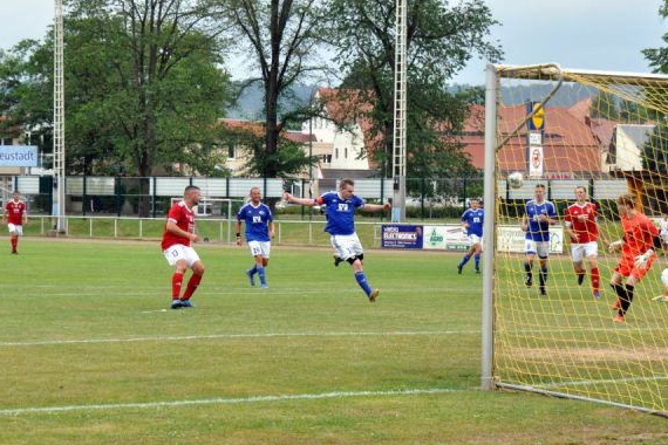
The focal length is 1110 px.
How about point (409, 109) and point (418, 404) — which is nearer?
point (418, 404)

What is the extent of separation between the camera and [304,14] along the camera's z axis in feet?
205

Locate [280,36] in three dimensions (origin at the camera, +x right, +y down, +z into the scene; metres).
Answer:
(-3.04, -10.58, 62.99)

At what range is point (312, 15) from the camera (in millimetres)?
62414

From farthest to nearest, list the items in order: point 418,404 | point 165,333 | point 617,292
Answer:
point 617,292
point 165,333
point 418,404

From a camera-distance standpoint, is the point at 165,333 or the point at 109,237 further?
the point at 109,237

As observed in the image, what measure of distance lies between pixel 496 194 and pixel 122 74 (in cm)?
5869

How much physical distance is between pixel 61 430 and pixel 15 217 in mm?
28864

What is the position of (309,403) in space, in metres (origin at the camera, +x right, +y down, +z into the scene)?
(-0.19, 1.46, 8.89)

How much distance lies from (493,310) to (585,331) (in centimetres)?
461

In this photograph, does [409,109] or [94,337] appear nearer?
[94,337]

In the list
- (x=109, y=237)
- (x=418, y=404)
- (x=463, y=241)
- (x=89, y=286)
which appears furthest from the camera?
(x=109, y=237)

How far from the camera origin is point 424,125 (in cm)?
6069

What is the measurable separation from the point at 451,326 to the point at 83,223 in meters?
42.8

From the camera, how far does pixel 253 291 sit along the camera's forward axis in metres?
21.2

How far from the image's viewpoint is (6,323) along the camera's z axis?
14593mm

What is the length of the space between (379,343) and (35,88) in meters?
63.9

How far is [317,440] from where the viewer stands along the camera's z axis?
7591 millimetres

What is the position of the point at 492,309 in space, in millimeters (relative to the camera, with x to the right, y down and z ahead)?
(1449, 796, 10078)

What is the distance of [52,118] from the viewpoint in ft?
238

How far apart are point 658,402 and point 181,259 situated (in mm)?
9326

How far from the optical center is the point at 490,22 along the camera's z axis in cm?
6117

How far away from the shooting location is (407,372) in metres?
10.6
